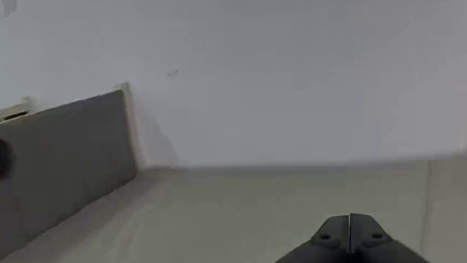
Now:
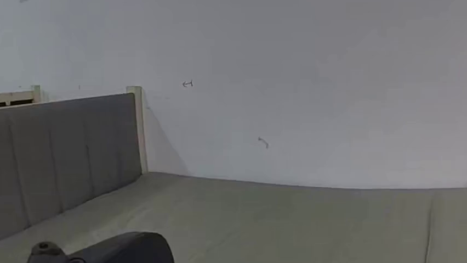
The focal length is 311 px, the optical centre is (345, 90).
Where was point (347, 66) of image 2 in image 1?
[331, 37]
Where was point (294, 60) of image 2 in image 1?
[276, 37]
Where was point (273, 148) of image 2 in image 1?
[266, 128]
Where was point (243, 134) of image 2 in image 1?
[234, 118]
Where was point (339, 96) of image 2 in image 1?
[327, 69]
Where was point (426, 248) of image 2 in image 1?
[426, 219]
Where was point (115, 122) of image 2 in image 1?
[109, 121]
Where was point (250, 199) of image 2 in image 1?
[247, 182]
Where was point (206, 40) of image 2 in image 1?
[187, 27]
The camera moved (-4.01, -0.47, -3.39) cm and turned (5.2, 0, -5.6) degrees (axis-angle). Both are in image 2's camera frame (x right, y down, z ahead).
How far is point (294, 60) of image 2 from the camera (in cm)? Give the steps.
Match in image 1: (276, 37)
Lens distortion: small
With the camera's turn undone = (276, 37) rotated by (-5.2, 0, 5.6) degrees = (281, 59)
Parallax in x = 281 − 294 = -13 px
Pixels from centre = 281 − 345 = -64 px
Depth = (focal length × move right − pixels from centre × move ahead) / parallax = (311 × (-4.01) − (-64) × (-3.39)) / (-13) = (-1247.11 − 216.96) / (-13) = -1464.07 / (-13) = 112.6 cm
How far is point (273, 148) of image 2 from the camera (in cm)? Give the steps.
Match in image 1: (266, 128)
Lens distortion: small
With the camera's turn undone = (266, 128) rotated by (-5.2, 0, 5.6) degrees = (260, 149)
Parallax in x = 260 − 273 = -13 px
Pixels from centre = 260 − 345 = -85 px
Depth = (focal length × move right − pixels from centre × move ahead) / parallax = (311 × (-4.01) − (-85) × (-3.39)) / (-13) = (-1247.11 − 288.15) / (-13) = -1535.26 / (-13) = 118.1 cm
